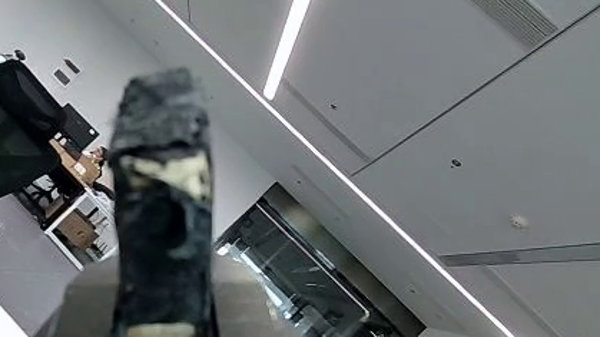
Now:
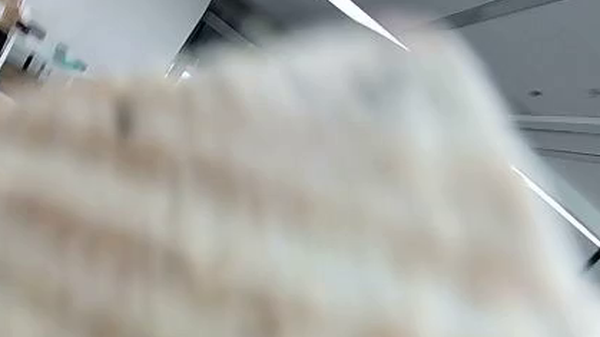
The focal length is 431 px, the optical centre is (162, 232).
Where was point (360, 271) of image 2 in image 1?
out of view
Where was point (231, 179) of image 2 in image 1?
out of view
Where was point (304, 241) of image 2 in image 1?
out of view
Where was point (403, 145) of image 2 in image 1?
out of view
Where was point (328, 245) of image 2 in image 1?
out of view
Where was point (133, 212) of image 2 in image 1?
out of view
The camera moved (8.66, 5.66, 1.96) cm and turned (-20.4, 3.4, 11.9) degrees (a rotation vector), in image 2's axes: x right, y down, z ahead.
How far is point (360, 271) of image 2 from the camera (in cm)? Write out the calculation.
In image 1: out of view, so can't triangulate
Estimated depth ≈ 5.2 cm
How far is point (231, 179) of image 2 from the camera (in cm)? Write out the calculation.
In image 1: out of view, so can't triangulate
Estimated depth ≈ 5.4 cm
